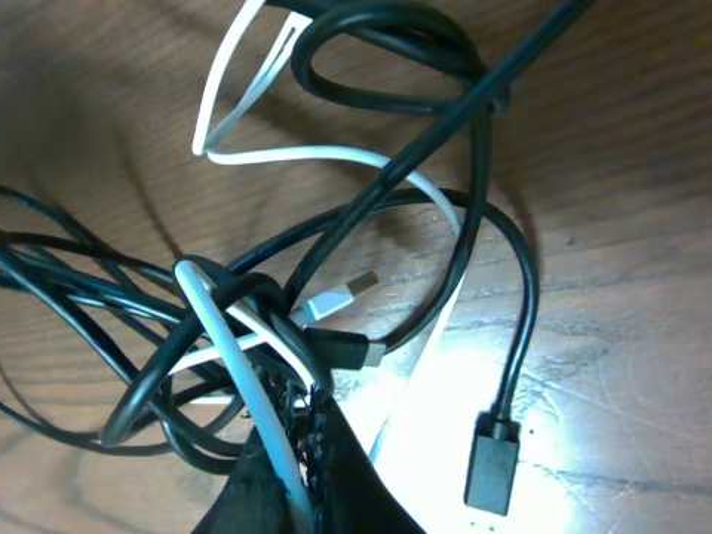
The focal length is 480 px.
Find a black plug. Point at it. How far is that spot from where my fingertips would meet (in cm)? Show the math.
Where the fingertips would meet: at (285, 441), depth ≈ 9.5 cm
Black plug: at (493, 457), depth ≈ 16.5 cm
Ahead = object depth − fingertip depth = 16.5 − 9.5 = 7.0 cm
Right of the fingertips ≈ 7.1 cm
Down from the fingertips ≈ 3.1 cm
Straight-line distance = √(ahead² + right² + down²) = √(7.0² + 7.1² + 3.1²) = 10.4 cm
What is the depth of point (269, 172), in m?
0.188
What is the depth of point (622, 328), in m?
0.147
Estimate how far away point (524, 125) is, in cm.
14.9
